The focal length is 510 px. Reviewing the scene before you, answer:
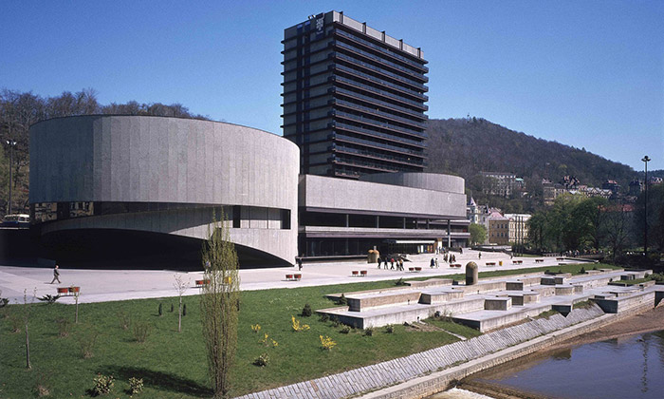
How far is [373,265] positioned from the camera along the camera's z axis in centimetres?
6362

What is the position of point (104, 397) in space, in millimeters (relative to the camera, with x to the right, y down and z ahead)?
(-6491, 5650, 14594)

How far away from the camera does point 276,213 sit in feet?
191

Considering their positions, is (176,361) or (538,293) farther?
(538,293)

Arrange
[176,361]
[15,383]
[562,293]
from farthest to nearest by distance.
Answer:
[562,293]
[176,361]
[15,383]

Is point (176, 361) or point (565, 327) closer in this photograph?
point (176, 361)

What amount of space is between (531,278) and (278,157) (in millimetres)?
29110

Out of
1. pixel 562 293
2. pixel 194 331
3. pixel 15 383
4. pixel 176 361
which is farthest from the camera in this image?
pixel 562 293

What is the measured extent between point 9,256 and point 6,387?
184ft

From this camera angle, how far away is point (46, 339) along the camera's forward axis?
734 inches

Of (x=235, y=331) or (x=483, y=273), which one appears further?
(x=483, y=273)

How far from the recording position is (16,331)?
1931 centimetres

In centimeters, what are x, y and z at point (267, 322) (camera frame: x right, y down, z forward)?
(-294, 565, 2348)

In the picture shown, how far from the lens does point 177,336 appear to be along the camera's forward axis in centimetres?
2027

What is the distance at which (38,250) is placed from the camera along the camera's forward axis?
60.7 m

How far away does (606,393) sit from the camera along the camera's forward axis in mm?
20281

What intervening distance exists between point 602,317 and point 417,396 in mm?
22498

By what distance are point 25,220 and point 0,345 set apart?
2557 inches

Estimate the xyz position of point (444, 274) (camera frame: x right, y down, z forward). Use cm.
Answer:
(1111, 736, 5050)

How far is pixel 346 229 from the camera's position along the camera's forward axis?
7050cm

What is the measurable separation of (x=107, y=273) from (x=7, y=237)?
2650cm

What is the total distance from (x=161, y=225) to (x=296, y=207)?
18.5 m

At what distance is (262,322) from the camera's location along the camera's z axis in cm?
2341
